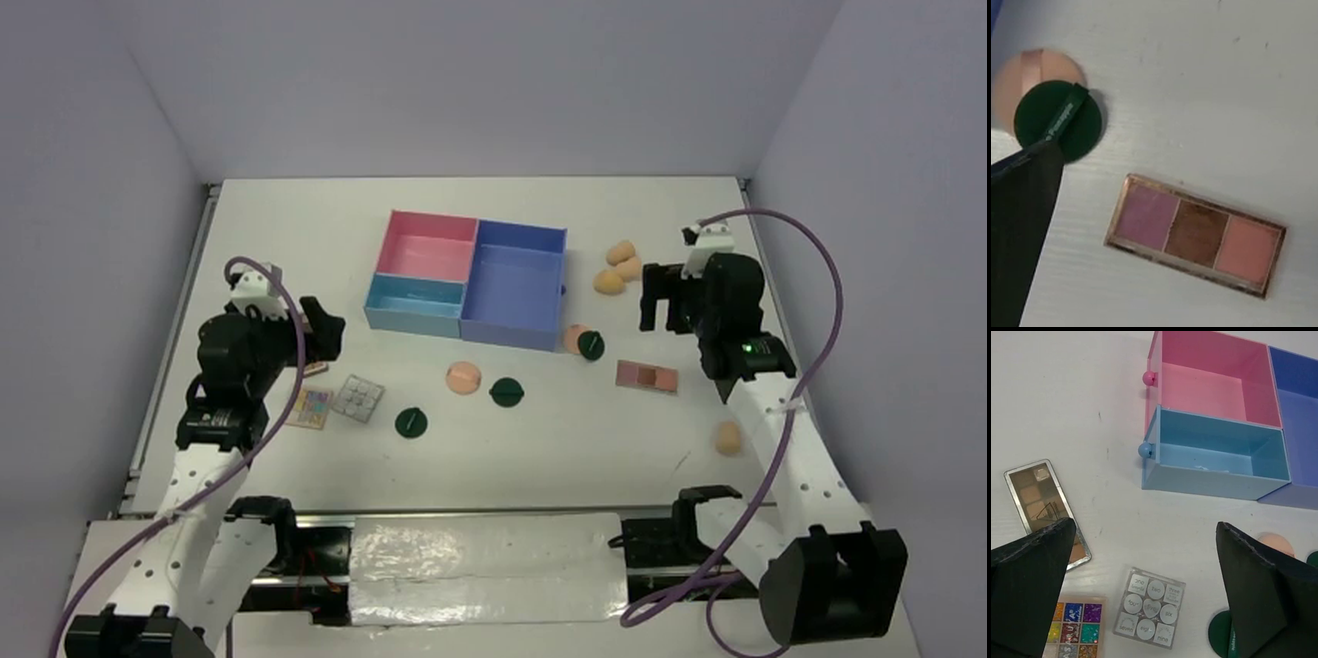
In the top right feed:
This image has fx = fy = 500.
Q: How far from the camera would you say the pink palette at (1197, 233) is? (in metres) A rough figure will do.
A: 0.31 metres
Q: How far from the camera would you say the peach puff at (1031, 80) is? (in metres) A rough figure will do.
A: 0.32 metres
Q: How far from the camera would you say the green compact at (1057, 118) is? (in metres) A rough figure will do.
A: 0.30 metres
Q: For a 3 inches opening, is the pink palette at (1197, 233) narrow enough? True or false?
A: True
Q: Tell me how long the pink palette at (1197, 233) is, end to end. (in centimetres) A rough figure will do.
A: 10 centimetres
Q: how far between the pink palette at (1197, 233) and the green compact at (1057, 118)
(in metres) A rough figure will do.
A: 0.11 metres
